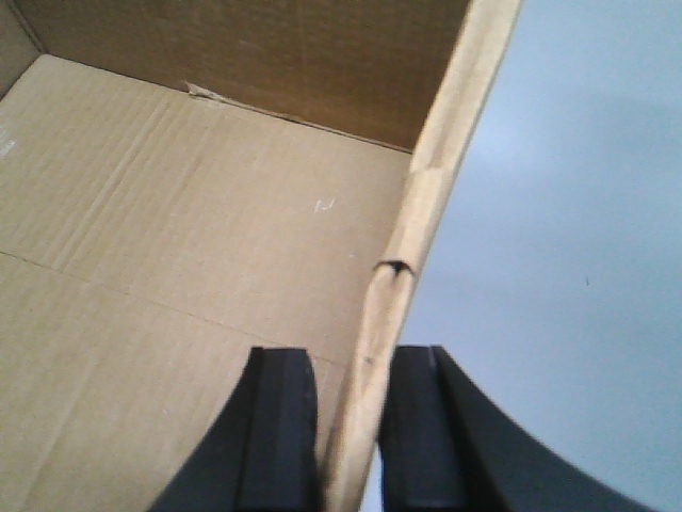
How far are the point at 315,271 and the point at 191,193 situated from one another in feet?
0.30

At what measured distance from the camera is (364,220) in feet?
1.03

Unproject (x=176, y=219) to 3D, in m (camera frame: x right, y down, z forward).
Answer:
(-0.095, -0.011, 0.309)

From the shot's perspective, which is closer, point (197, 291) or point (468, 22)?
point (468, 22)

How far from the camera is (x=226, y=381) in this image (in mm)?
269

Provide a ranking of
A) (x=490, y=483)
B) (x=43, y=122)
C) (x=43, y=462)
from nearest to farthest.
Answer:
(x=490, y=483) < (x=43, y=462) < (x=43, y=122)

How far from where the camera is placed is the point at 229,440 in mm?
80

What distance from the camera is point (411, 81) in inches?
10.91

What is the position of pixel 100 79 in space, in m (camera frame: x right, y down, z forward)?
(-0.162, -0.108, 0.360)

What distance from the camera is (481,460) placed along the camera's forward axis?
2.76 inches

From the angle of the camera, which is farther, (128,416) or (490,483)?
(128,416)

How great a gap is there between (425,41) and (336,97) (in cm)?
7.0

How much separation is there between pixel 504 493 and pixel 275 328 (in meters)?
0.22

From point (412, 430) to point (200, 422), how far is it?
8.22 inches

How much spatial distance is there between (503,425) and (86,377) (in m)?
0.26

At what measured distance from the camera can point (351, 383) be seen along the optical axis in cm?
9.1

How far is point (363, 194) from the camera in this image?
1.053 ft

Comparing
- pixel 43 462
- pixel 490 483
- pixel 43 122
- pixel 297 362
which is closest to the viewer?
pixel 490 483

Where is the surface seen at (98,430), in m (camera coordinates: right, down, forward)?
(-0.120, 0.096, 0.266)

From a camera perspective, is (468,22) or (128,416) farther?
(128,416)

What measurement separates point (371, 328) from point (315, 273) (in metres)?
0.20

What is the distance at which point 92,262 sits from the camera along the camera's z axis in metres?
0.31

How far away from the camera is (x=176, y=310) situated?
28.7cm
